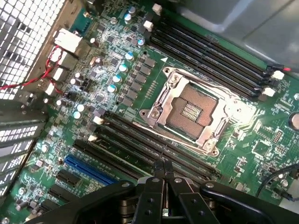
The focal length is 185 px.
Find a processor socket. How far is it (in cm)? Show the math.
Pixel: (192, 112)
Edges: (160, 92), (224, 128)
Size in pixels = sqrt((224 - 160)^2 + (128 - 92)^2) = 73 px
Physical size ≈ 8.2 cm
Depth = focal length * physical size / size in pixels = 185 * 8.2 / 73 = 20.8 cm
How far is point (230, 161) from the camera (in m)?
0.210
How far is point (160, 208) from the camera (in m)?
0.078
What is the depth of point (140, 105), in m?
0.212
